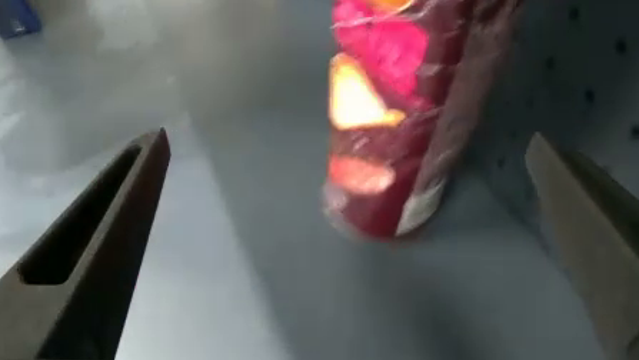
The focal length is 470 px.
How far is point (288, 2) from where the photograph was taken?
427 mm

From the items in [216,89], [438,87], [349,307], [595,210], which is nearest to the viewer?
[595,210]

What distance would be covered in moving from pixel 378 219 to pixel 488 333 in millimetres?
84

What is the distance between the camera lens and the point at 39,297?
0.074 m

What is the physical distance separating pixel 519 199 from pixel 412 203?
0.083 metres

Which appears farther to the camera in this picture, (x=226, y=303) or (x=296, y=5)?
(x=296, y=5)

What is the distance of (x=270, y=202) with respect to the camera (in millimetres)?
292

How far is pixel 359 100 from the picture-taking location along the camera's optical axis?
0.608 ft

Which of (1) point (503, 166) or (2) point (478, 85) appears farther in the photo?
(1) point (503, 166)

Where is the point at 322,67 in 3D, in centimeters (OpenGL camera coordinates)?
(0.2, 9.0, -37.0)

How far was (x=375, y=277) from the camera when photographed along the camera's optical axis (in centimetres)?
26.5

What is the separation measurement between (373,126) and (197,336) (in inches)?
5.66

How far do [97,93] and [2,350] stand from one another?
32.0 cm

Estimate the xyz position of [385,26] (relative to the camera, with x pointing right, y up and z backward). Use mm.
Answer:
(22, 51, -153)

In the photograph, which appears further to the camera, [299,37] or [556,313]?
[299,37]

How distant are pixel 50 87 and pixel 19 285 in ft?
1.080

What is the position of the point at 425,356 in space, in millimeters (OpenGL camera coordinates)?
(53, -89, -241)

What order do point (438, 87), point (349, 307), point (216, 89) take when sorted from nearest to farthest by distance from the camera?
point (438, 87) → point (349, 307) → point (216, 89)

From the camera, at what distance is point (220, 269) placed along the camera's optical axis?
0.266 meters

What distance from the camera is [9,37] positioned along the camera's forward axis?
37.4cm

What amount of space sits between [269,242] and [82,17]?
0.286 metres

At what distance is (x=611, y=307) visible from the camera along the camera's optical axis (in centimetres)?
9.0

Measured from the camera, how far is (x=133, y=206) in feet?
0.326
